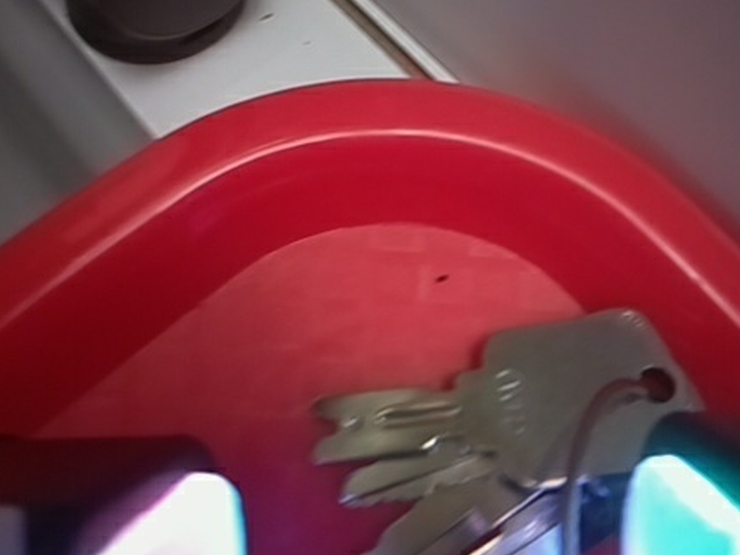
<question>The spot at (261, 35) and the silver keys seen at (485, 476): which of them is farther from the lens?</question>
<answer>The spot at (261, 35) is further.</answer>
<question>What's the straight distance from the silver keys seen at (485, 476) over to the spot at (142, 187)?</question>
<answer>Approximately 6.1 centimeters.</answer>
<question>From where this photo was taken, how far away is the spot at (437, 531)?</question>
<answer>Estimated at 7.8 centimeters.</answer>
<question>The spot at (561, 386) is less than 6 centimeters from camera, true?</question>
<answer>No.</answer>
